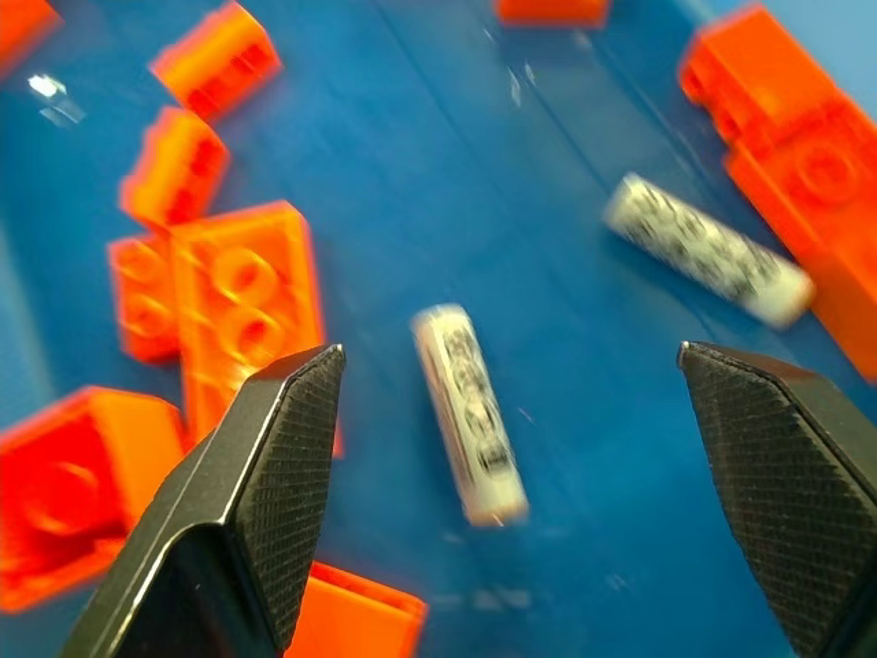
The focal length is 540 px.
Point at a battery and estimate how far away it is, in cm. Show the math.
Position in the image: (461, 391)
Endpoints: (440, 424), (497, 407)
Size in pixels = √((497 - 440)² + (424 - 407)²) = 59 px
Real size ≈ 1.3 cm
Depth = focal length · real size / size in pixels = 540 · 1.3 / 59 = 11.9 cm
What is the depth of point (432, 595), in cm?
11.4
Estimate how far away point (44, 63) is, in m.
0.16
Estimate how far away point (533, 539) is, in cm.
11.8
